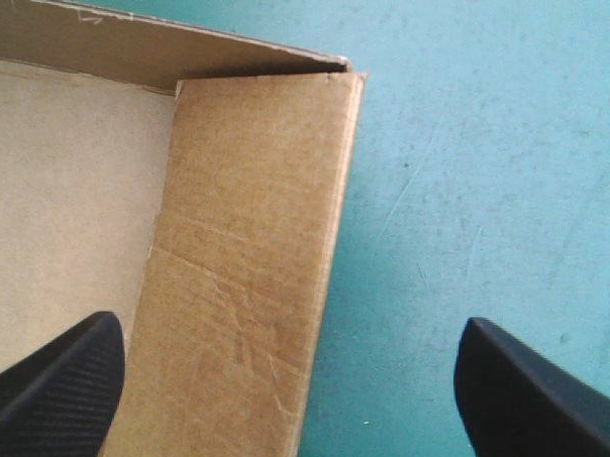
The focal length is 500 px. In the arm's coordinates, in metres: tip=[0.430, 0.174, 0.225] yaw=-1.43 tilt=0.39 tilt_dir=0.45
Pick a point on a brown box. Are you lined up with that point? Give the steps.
Brown box: pixel (55, 202)
Spot straight below the gripper: (319, 282)
Gap right in the image ≈ -0.144 m
Gap up in the image ≈ 0.040 m
Image right, in the arm's axes = (cos(yaw), sin(yaw)) = (cos(-1.43), sin(-1.43)) = (0.140, -0.990)
Image up, in the arm's axes = (-sin(yaw), cos(yaw)) = (0.990, 0.140)
Move = gap right · image right + gap up · image up = -0.144 · (0.140, -0.990) + 0.040 · (0.990, 0.140) = (0.019, 0.148) m
Goal = tip + move = (0.430, 0.174) + (0.019, 0.148) = (0.449, 0.322) m
Length of the move = √(0.019² + 0.148²) = 0.149 m
Lined up (within 0.02 m)? 0.149 ≥ 0.02, so no
